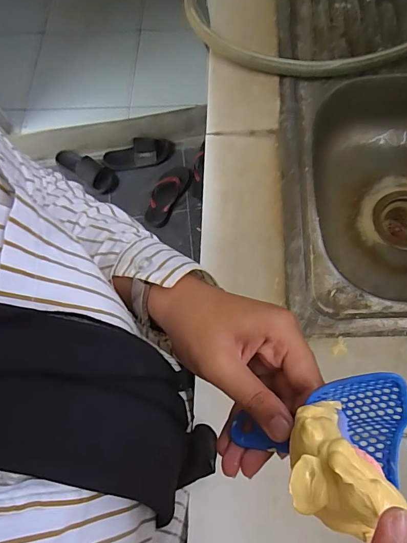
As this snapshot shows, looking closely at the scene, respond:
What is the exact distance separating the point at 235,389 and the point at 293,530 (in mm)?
241

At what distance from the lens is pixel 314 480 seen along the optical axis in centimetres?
14.1

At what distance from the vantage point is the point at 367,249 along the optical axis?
570 millimetres

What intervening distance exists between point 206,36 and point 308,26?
0.159 metres

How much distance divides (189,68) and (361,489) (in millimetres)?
1826

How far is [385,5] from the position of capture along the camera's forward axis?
58.6 cm

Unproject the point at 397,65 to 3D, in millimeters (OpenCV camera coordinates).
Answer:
(289, -295, 546)

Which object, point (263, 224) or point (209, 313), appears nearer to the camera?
point (209, 313)

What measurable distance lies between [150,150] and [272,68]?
1.051 m

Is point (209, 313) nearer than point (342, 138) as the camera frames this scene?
Yes

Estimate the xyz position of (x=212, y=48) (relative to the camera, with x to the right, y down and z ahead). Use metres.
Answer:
(0.026, -0.311, 0.586)

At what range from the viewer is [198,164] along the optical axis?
58.14 inches

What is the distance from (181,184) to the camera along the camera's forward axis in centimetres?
144.1

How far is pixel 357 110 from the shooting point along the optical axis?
581mm

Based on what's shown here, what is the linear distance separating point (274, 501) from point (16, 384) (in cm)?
30.1

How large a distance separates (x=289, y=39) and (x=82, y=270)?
1.809 ft

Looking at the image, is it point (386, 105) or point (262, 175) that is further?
point (386, 105)

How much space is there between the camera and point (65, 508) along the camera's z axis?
17.0cm

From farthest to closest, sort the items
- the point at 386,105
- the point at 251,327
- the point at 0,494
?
1. the point at 386,105
2. the point at 251,327
3. the point at 0,494

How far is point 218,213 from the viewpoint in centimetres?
50.6

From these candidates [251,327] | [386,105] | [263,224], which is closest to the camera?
[251,327]

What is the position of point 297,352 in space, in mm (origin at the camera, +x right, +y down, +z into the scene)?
(55, 47, 203)

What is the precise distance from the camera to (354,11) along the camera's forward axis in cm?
59.5
